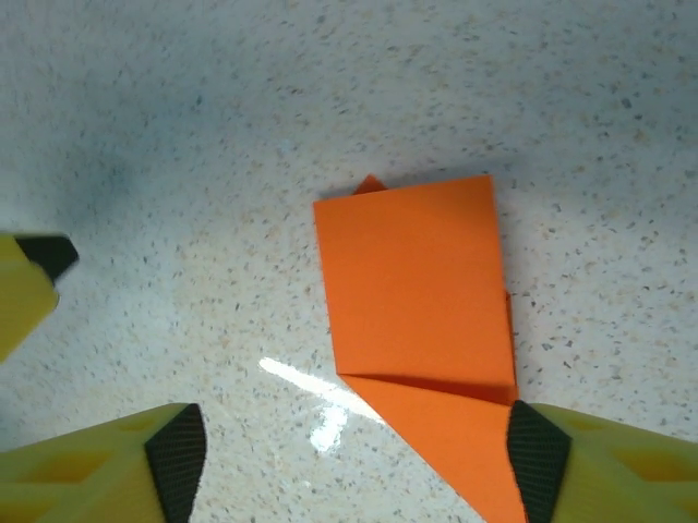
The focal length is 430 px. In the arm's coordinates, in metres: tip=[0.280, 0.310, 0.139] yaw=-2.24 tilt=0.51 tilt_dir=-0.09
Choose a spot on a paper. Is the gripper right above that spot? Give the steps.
Paper: at (414, 288)
Going straight down, the gripper lands at: (428, 328)
Offset right in the picture ≈ -0.006 m
Offset up in the picture ≈ 0.019 m
Picture right, in the arm's axes = (cos(yaw), sin(yaw)) = (cos(-2.24), sin(-2.24)) = (-0.620, -0.784)
Picture up, in the arm's axes = (-sin(yaw), cos(yaw)) = (0.784, -0.620)
Move = offset right * picture right + offset up * picture up = -0.006 * (-0.620, -0.784) + 0.019 * (0.784, -0.620) = (0.019, -0.007) m
Target = tip + move = (0.280, 0.310) + (0.019, -0.007) = (0.299, 0.303) m
Length of the move = sqrt(0.019^2 + (-0.007)^2) = 0.02025 m
Lined up (within 0.02 m)? 0.02025 >= 0.02, so no
